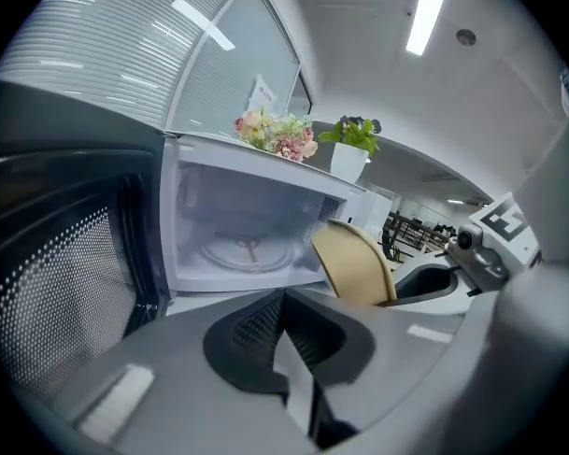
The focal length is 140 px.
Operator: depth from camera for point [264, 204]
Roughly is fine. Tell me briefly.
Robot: Maybe 45 centimetres.
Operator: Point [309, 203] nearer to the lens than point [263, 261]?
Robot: no
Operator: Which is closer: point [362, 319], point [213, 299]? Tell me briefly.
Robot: Point [362, 319], I think.
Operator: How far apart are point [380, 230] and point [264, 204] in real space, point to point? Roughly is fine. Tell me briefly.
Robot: Approximately 34 centimetres.
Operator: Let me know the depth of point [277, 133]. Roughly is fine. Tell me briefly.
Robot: Somewhere near 25 centimetres.
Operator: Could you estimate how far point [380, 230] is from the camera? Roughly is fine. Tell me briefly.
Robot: It's roughly 27 centimetres from the lens.
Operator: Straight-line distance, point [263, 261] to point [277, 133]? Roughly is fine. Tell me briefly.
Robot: Looks like 27 centimetres.
